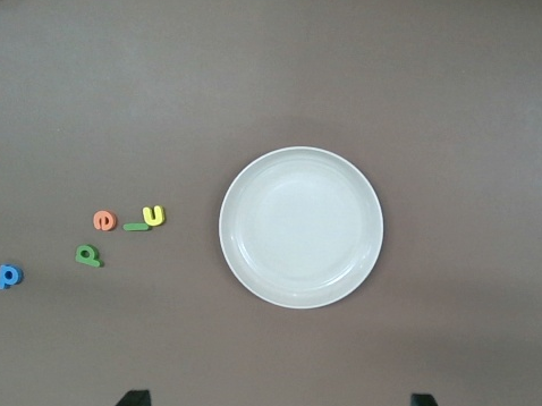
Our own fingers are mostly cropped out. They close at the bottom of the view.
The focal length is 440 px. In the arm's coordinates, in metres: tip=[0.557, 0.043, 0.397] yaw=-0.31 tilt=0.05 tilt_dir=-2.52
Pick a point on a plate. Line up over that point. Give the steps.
Plate: at (302, 221)
Spot straight below the gripper: (310, 242)
Offset right in the picture: about -0.009 m
Offset up in the picture: about 0.026 m
Picture right, in the arm's axes = (cos(yaw), sin(yaw)) = (cos(-0.31), sin(-0.31)) = (0.952, -0.305)
Picture up, in the arm's axes = (-sin(yaw), cos(yaw)) = (0.305, 0.952)
Move = offset right * picture right + offset up * picture up = -0.009 * (0.952, -0.305) + 0.026 * (0.305, 0.952) = (-0.001, 0.027) m
Goal = tip + move = (0.557, 0.043) + (-0.001, 0.027) = (0.556, 0.070) m
Length of the move = sqrt((-0.001)^2 + 0.027^2) = 0.027 m
Lined up before moving (within 0.02 m)? 0.027 >= 0.02, so no
